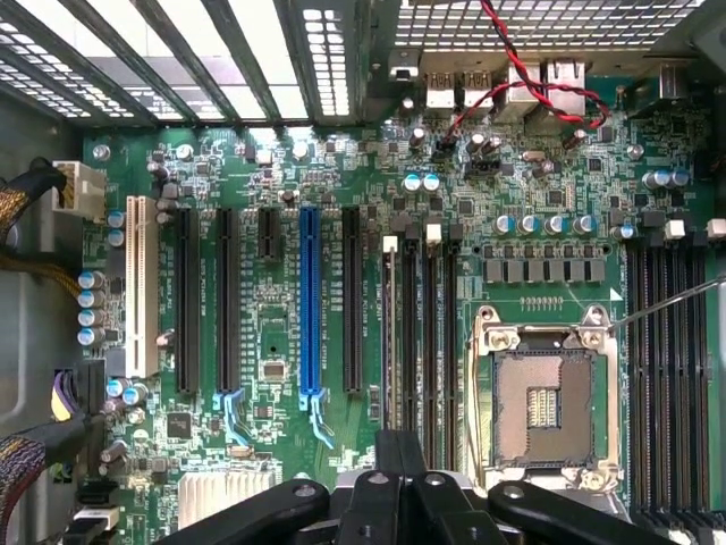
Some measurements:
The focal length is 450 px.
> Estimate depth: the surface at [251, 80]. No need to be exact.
Approx. 178 millimeters.
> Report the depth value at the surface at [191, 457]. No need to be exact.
Approx. 223 millimeters.
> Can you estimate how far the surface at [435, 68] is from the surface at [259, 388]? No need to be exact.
Approx. 176 millimeters.
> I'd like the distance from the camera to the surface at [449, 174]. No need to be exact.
Approx. 227 millimeters.
